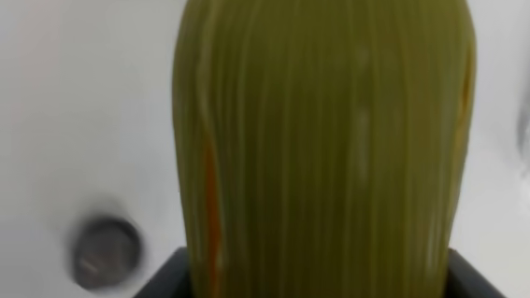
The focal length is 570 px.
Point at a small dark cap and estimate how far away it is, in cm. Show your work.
Location: (105, 250)
Endpoints: (107, 215), (107, 289)
Apparent size = 289 - 215 = 74 px
Physical size ≈ 3.5 cm
Distance from the camera = focal length × physical size / apparent size = 570 × 3.5 / 74 = 27.0 cm
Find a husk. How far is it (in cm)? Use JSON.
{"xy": [326, 128], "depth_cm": 8.3}
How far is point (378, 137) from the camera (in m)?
0.084
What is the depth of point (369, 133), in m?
0.084
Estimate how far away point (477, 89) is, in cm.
29.8
